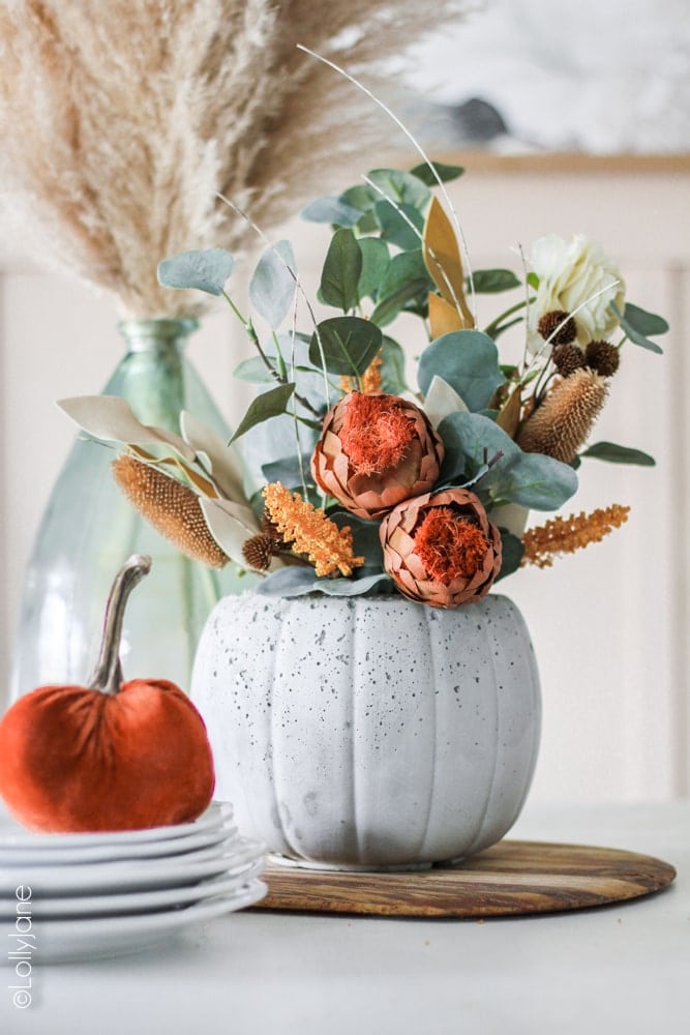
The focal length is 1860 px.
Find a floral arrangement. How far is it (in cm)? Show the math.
Position in the image: (379, 427)
Edge pixels: (130, 498), (656, 316)
Size in the image = sqrt((656 - 130)^2 + (498 - 316)^2) = 557 px
Physical size: about 33.5 cm
Depth = focal length * physical size / size in the image = 1860 * 33.5 / 557 = 111.9 cm
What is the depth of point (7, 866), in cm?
88.5
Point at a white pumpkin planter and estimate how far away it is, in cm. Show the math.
Position in the image: (368, 723)
Edge pixels: (195, 702), (536, 745)
Size in the image = sqrt((536 - 195)^2 + (745 - 702)^2) = 344 px
Physical size: about 20.0 cm
Depth = focal length * physical size / size in the image = 1860 * 20.0 / 344 = 108.1 cm
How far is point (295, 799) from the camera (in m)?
1.079
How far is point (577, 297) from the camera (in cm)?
112.8
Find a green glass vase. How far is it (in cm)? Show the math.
Position in the image: (119, 533)
Edge pixels: (82, 682), (166, 319)
Size in the image = sqrt((166 - 82)^2 + (682 - 319)^2) = 373 px
Physical size: about 27.0 cm
Depth = focal length * physical size / size in the image = 1860 * 27.0 / 373 = 134.6 cm
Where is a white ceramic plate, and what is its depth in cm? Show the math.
Position in the image: (131, 927)
Edge pixels: (36, 950), (264, 894)
Size in the image = sqrt((264 - 36)^2 + (950 - 894)^2) = 235 px
Physical size: about 11.2 cm
Depth = focal length * physical size / size in the image = 1860 * 11.2 / 235 = 88.6 cm
